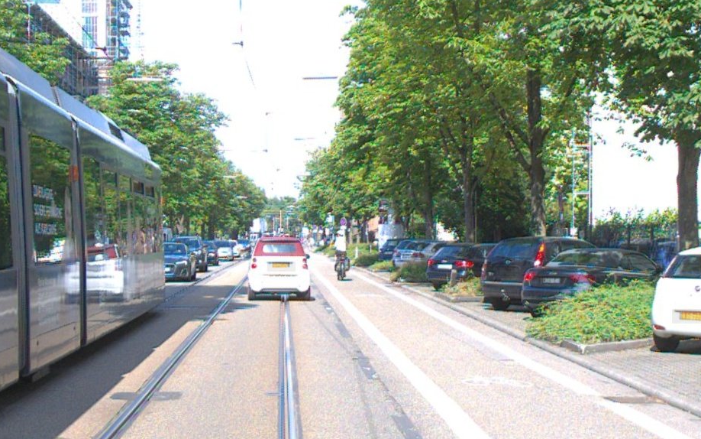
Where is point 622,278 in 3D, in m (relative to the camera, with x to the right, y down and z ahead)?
(4.64, 0.95, 21.21)

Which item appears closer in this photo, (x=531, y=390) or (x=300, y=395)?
(x=300, y=395)

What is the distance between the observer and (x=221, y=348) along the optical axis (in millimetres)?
17402

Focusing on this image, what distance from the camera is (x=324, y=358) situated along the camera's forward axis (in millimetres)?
16022

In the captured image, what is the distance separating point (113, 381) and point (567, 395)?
4.87 meters

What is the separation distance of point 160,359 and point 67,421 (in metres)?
5.45

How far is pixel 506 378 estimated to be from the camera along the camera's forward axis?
1438cm

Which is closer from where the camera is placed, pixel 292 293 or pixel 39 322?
pixel 39 322

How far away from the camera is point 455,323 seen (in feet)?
76.8

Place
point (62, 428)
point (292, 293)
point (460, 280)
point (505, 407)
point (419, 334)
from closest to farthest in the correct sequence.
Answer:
point (62, 428)
point (505, 407)
point (419, 334)
point (292, 293)
point (460, 280)

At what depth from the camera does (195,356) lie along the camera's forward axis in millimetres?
16378

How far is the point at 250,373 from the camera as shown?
1431cm

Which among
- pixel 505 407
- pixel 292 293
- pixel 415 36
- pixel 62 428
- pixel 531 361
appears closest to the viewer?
pixel 62 428

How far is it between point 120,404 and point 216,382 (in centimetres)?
197

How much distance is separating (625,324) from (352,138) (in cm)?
4221

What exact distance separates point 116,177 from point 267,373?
16.9 ft

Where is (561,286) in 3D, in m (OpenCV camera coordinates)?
(4.02, 1.21, 23.66)

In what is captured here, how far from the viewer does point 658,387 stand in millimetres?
13490

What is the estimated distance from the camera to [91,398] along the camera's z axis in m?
11.9

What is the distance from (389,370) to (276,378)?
1.58 metres

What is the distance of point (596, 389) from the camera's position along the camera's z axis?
535 inches

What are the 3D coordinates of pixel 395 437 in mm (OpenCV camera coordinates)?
(356, 1665, 9883)

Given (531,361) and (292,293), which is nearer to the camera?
(531,361)
